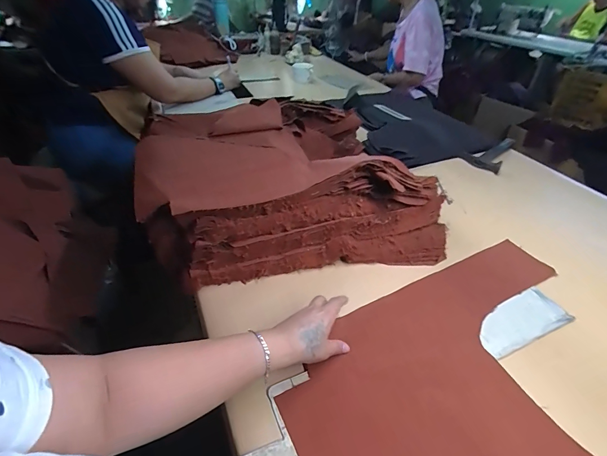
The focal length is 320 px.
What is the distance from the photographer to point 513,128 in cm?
208.2

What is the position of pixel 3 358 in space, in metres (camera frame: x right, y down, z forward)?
(-0.189, 0.082, 0.203)

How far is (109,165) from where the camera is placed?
114.5 cm

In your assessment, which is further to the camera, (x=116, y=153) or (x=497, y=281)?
(x=116, y=153)

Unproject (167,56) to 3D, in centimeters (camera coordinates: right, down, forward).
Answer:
(-61.4, -77.3, 144.9)

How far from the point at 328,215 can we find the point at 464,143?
0.578 meters

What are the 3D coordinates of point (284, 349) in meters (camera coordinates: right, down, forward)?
(-0.021, 0.139, 0.367)

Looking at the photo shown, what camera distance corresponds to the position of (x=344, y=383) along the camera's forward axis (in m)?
0.410

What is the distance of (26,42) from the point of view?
6.494 ft

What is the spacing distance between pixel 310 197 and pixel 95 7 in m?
0.858

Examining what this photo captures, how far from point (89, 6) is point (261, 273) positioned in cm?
96.4

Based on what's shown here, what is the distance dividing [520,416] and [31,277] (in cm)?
90.9

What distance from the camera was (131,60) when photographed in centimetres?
91.4

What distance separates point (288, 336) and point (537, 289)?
0.433m

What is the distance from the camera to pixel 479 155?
88.5cm

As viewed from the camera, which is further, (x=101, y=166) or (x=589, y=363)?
(x=101, y=166)

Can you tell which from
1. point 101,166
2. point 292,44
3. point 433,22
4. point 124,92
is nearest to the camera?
point 124,92

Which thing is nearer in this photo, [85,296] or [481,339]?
[481,339]

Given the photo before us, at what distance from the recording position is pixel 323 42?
208.2 centimetres

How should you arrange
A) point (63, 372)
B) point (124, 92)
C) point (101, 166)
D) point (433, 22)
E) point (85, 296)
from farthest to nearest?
point (433, 22) > point (101, 166) > point (124, 92) > point (85, 296) > point (63, 372)

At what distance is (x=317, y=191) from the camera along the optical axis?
55.9 cm

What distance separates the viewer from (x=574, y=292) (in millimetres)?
535

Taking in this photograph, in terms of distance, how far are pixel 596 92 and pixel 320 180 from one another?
2.395 m
